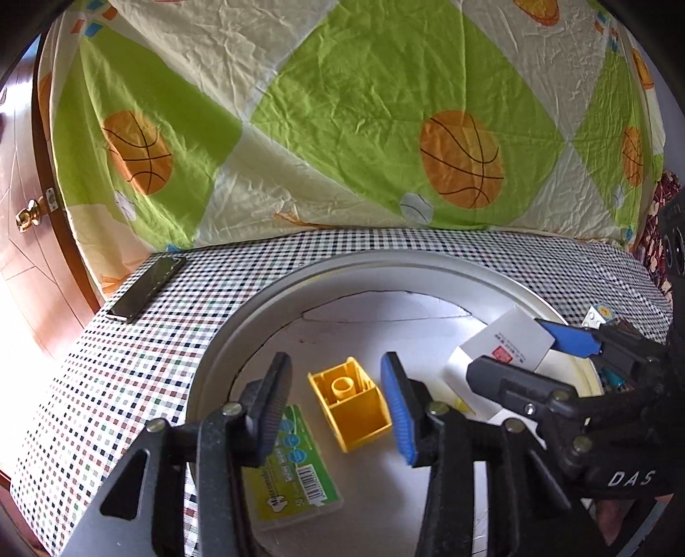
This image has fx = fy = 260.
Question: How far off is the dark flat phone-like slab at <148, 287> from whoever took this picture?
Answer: 32.7 cm

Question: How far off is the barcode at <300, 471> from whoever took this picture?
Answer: 11.9 cm

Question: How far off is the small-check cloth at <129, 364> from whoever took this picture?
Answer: 21.7 cm

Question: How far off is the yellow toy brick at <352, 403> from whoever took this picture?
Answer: 14.2 cm

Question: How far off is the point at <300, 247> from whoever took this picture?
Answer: 39.7 cm

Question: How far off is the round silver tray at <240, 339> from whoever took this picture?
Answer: 19.1 cm

